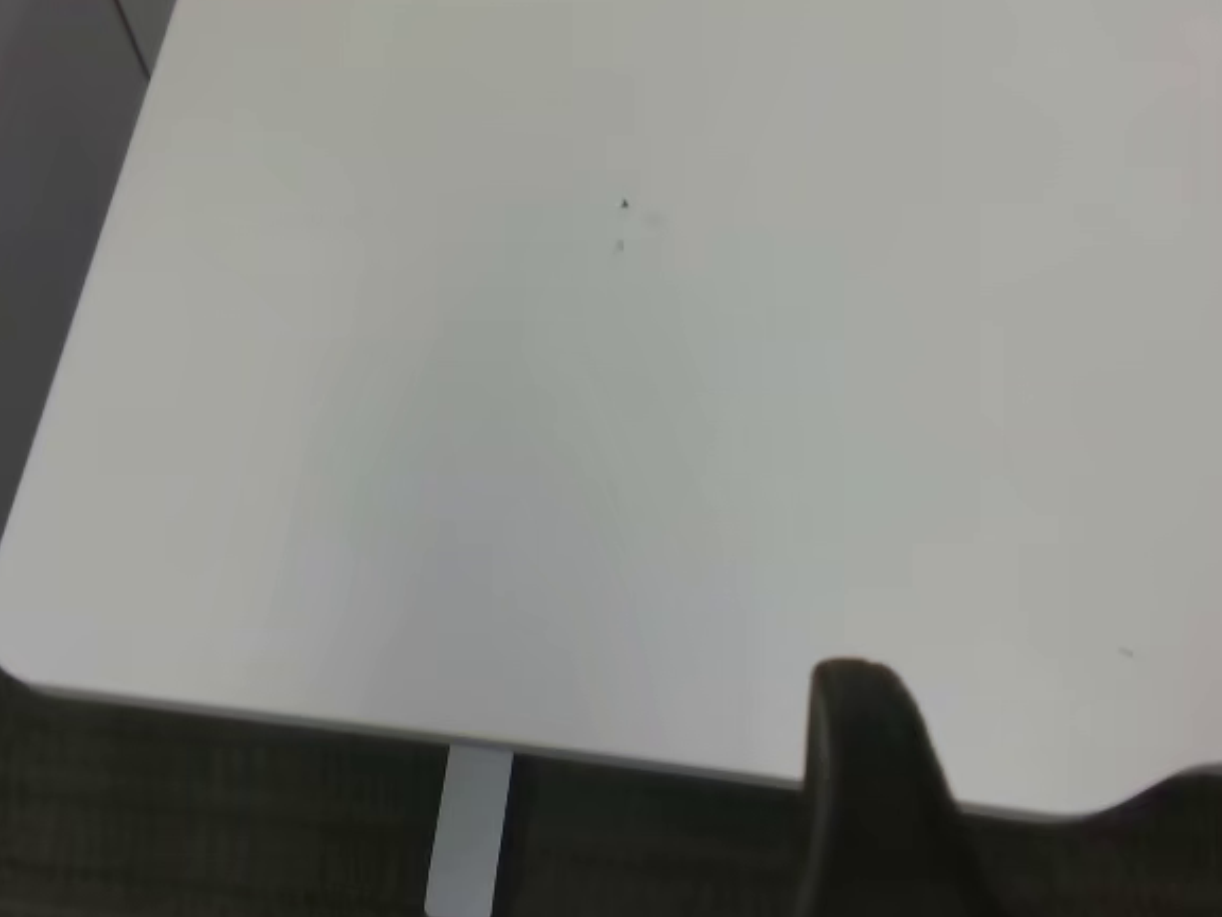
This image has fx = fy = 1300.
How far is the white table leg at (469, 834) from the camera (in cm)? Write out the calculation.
True size ≈ 6.9 cm
Edges: (435, 830), (500, 839)
Size in the image = sqrt((500 - 435)^2 + (839 - 830)^2) = 66 px
Depth = focal length * true size / size in the image = 1300 * 6.9 / 66 = 135.9 cm
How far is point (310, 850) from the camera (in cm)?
136.7
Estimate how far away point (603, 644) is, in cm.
48.6
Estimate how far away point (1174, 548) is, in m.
0.498
